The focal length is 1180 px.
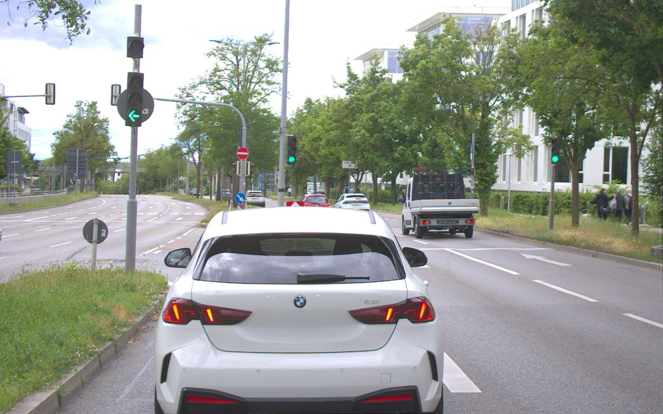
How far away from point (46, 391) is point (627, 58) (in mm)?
22607

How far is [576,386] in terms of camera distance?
979 cm

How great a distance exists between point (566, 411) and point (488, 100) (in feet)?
170

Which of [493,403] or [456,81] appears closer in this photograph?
[493,403]

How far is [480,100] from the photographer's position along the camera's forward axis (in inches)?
2383

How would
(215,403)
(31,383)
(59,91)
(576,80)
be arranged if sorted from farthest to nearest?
(59,91) → (576,80) → (31,383) → (215,403)

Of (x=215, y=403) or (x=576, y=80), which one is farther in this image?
(x=576, y=80)

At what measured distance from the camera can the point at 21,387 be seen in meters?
8.24

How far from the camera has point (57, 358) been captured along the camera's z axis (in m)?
9.44

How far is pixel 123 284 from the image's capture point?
15817 millimetres

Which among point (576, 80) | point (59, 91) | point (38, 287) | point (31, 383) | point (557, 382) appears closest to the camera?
point (31, 383)

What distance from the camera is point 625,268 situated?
1002 inches

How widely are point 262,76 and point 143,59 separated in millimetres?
53964

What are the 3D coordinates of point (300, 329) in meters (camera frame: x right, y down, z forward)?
(-0.16, 0.70, 6.58)

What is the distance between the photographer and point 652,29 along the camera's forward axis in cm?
2766

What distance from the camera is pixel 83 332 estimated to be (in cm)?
1097

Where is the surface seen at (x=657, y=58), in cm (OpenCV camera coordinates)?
(867, -378, 3123)

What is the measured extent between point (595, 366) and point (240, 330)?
5296 millimetres

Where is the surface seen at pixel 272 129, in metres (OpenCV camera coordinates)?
(-2.98, -3.81, 61.76)

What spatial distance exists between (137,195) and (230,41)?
189 feet

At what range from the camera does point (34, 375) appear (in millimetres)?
8785

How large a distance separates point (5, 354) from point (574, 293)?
11868mm

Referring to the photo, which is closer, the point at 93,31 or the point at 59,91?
the point at 93,31
